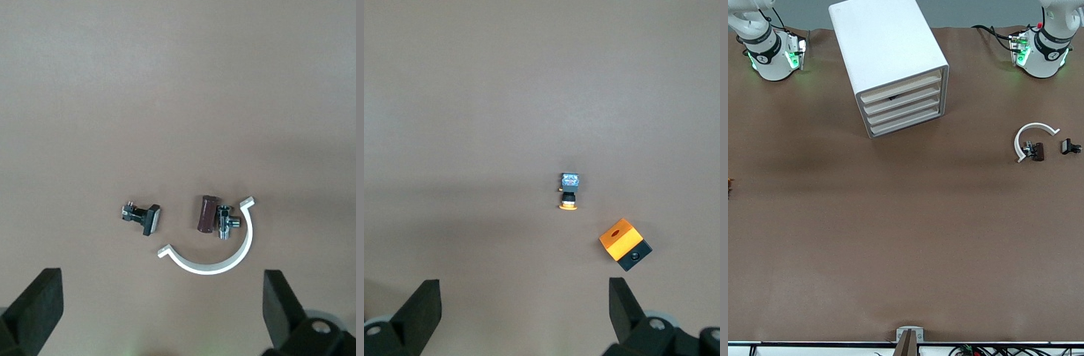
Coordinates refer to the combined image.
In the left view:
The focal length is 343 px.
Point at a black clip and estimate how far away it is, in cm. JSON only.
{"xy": [143, 215], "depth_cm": 60.7}
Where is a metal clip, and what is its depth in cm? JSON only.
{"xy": [225, 223], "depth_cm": 60.1}
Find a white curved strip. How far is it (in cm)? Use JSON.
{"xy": [231, 263], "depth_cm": 61.4}
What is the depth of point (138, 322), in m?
0.67
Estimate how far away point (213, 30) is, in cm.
55.9
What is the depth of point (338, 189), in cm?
59.7
